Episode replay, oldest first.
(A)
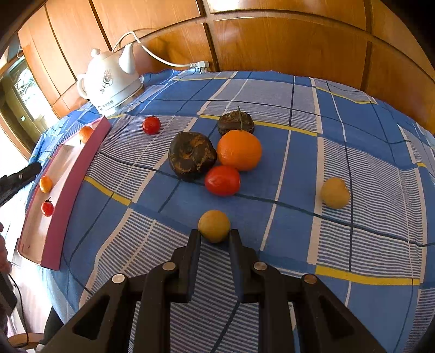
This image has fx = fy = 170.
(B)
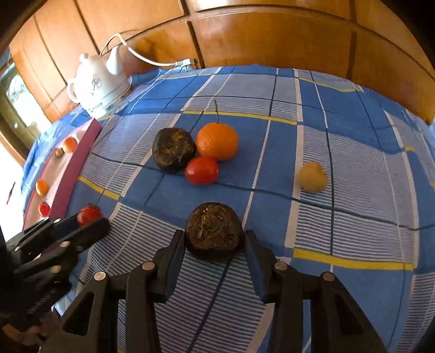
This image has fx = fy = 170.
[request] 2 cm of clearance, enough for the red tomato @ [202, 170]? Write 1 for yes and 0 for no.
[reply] 0
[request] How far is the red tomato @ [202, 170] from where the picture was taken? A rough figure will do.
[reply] The red tomato @ [202, 170] is at a depth of 15 cm.
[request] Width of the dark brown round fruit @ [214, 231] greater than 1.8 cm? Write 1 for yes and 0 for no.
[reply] 1
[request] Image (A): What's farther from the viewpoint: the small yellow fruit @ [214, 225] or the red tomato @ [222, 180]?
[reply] For the small yellow fruit @ [214, 225] versus the red tomato @ [222, 180], the deeper object is the red tomato.
